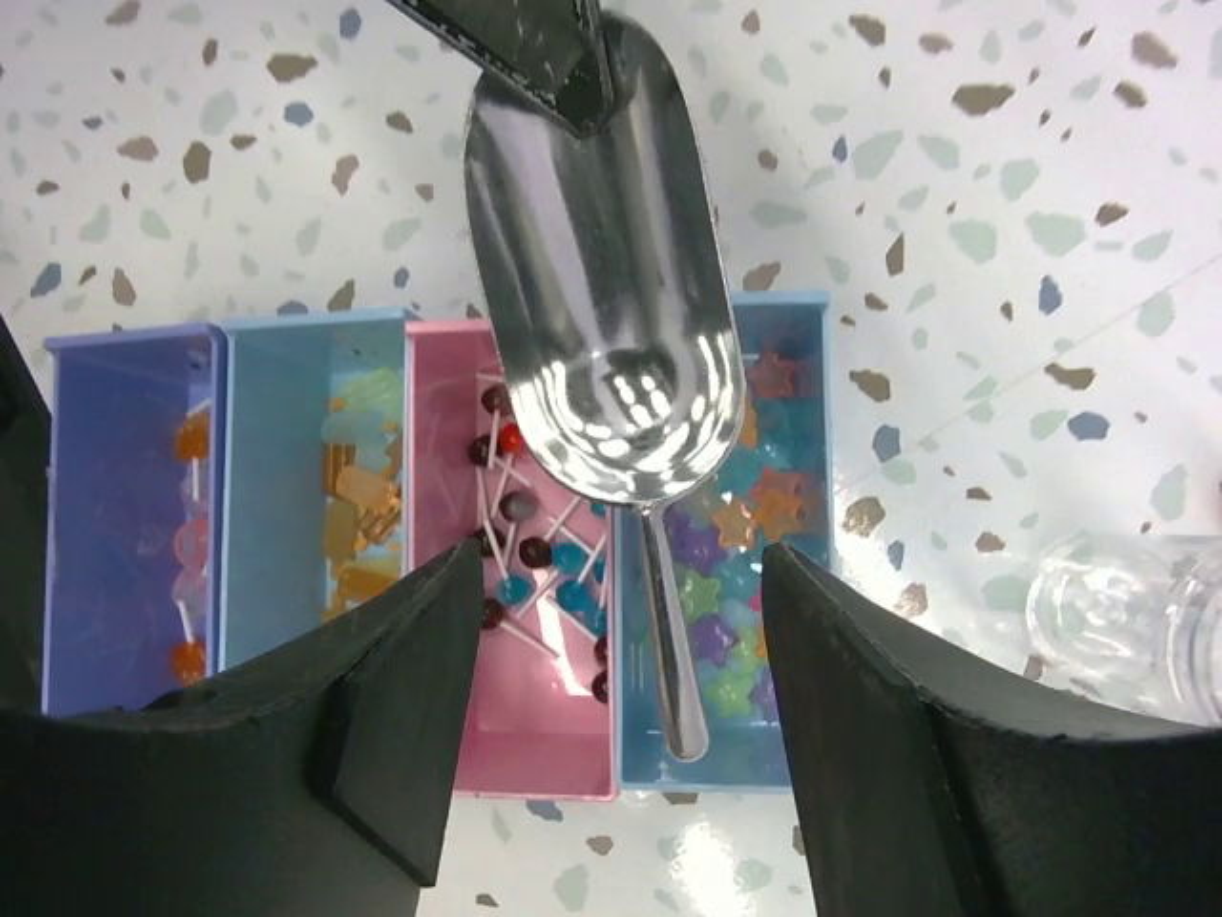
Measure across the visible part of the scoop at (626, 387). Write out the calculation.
Physical span ~ 15.3 cm
Edges: (572, 135), (704, 751)
Apparent span = sqrt((704 - 572)**2 + (751 - 135)**2) = 630 px
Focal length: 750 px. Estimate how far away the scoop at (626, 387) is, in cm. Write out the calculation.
Depth = focal length * physical span / apparent span = 750 * 15.3 / 630 = 18.2 cm
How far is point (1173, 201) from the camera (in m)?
0.31
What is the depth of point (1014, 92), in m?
0.32
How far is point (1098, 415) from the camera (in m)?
0.31
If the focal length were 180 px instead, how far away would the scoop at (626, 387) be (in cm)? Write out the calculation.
Depth = focal length * physical span / apparent span = 180 * 15.3 / 630 = 4.4 cm
